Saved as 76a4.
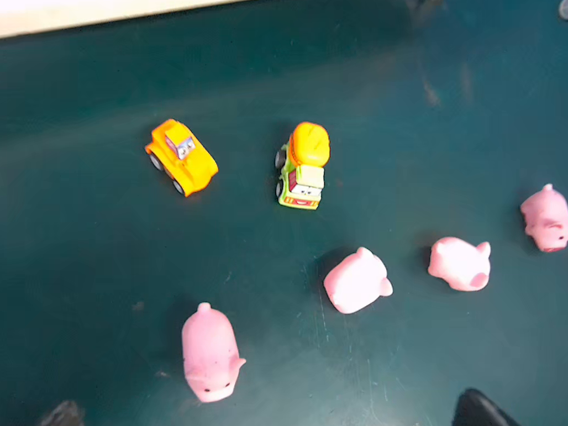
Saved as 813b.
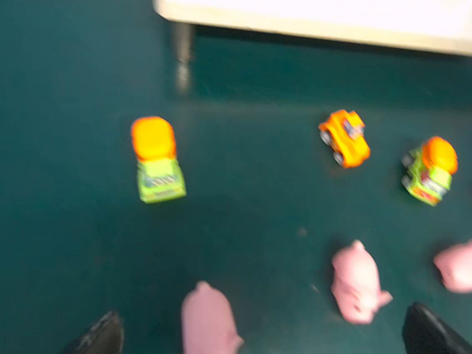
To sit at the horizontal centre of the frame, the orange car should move left.
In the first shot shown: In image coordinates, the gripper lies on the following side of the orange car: right.
